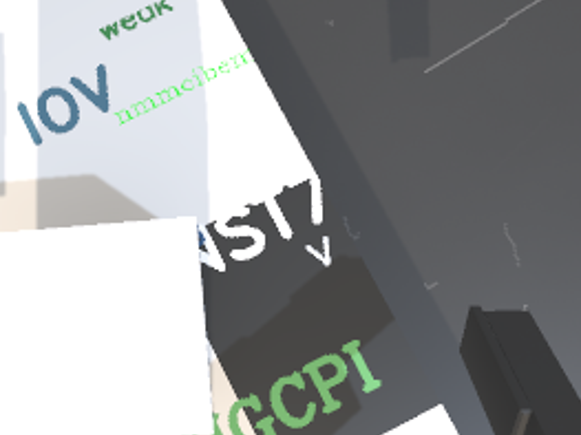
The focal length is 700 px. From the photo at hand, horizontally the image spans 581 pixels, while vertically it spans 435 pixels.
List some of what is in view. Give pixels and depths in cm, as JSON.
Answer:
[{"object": "book", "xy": [290, 310], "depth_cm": 14.9}, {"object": "block", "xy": [96, 334], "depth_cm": 11.0}]

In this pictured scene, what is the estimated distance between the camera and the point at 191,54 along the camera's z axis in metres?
0.16

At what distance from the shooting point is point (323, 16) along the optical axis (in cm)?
18.2

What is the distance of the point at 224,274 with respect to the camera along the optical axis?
0.488 feet

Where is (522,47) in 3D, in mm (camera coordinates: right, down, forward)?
(57, -43, 186)

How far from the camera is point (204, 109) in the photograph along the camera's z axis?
155 millimetres

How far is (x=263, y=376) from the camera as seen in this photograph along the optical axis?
146 millimetres

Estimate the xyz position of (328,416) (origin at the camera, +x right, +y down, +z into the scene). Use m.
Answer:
(0.007, 0.041, 0.146)

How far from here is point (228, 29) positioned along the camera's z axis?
15.9cm

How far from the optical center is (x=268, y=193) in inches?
6.03

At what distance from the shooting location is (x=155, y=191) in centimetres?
15.0
